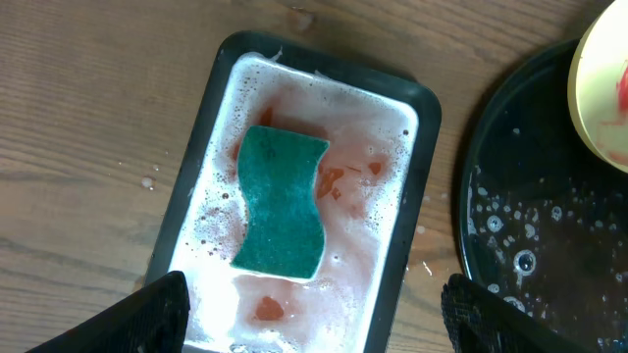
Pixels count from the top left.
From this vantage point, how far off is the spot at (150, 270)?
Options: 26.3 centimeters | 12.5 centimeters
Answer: 26.3 centimeters
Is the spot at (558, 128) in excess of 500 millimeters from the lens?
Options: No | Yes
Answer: No
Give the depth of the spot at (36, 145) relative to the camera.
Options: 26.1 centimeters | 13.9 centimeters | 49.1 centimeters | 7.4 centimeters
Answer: 26.1 centimeters
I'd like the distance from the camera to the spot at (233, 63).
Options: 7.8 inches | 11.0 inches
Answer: 11.0 inches
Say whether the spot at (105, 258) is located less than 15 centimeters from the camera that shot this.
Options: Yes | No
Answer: No
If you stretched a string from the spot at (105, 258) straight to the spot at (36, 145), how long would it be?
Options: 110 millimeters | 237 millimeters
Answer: 110 millimeters
